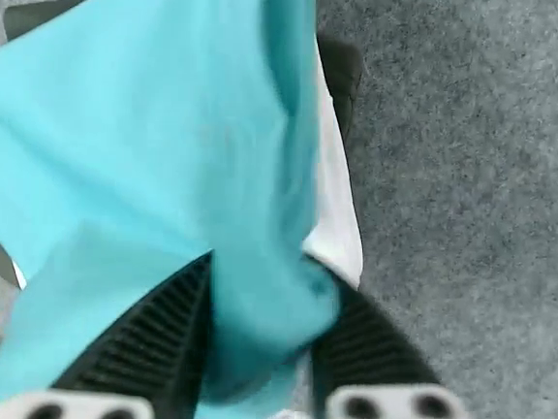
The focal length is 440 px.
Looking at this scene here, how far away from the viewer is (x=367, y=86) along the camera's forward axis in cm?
21.1

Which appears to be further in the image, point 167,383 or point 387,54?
point 387,54

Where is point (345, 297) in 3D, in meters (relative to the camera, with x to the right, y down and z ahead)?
(0.017, 0.022, 0.112)

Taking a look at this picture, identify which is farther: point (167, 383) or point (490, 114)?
point (490, 114)

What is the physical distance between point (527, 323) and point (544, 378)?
0.03 m

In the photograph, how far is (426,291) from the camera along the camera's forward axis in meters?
0.22

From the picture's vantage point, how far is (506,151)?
0.21m

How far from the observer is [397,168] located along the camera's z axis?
21.4cm

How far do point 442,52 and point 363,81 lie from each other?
3.7cm

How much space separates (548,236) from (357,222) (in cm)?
8.9

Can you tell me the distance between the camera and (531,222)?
0.21 meters

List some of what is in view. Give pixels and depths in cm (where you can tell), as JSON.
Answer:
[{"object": "white shirt", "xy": [337, 209]}, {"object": "worktop", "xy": [465, 171], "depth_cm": 21.3}, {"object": "dark shirt", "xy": [345, 69], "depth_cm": 18.8}, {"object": "teal shirt", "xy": [155, 142]}]

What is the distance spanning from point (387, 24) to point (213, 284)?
0.502 ft

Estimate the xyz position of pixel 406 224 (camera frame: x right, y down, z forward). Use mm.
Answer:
(62, 7, 217)

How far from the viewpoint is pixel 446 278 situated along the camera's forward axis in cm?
21.8

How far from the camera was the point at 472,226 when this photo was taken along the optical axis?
21.5 cm

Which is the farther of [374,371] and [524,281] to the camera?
[524,281]

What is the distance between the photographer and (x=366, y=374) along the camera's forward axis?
87 millimetres
